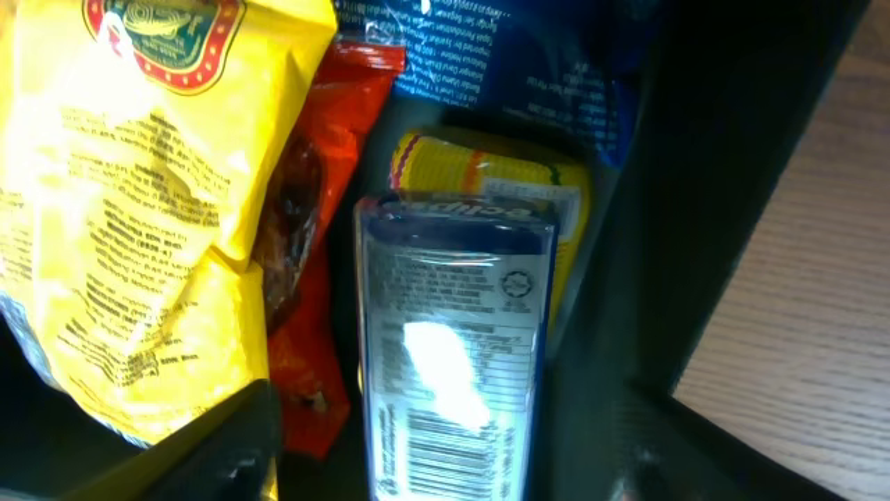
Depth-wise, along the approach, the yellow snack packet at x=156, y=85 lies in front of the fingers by 1.9 centimeters.
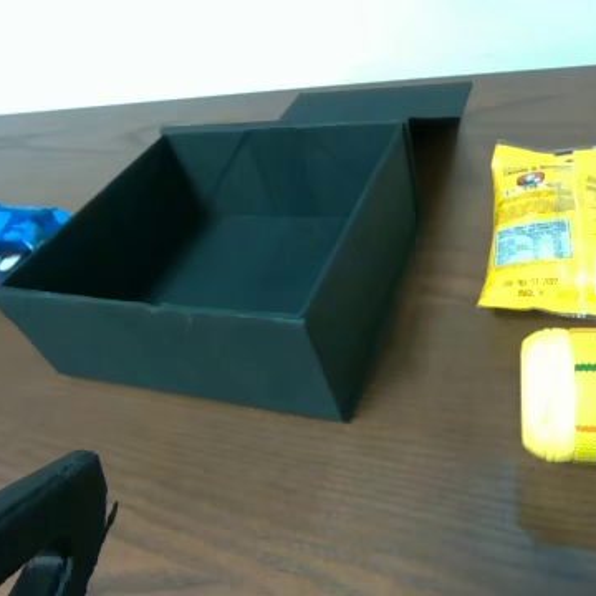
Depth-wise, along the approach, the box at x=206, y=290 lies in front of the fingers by 27.8 centimeters.
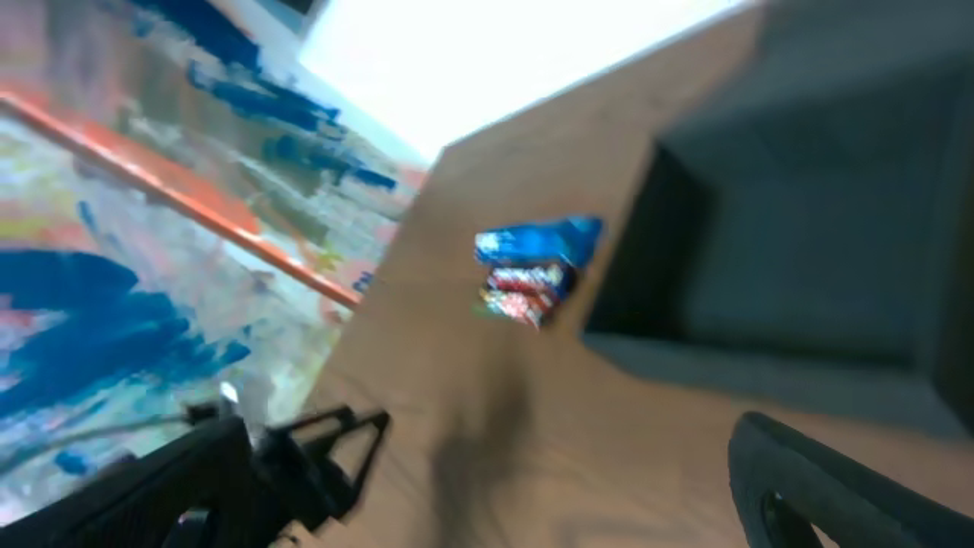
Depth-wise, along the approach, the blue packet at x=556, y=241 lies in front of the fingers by 40.7 centimeters.
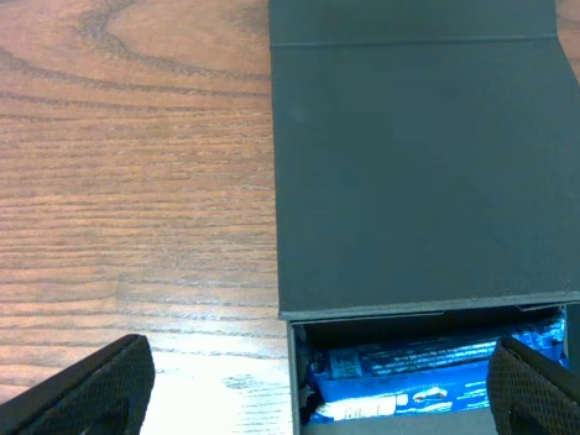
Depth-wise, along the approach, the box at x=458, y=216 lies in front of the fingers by 12.2 centimeters.
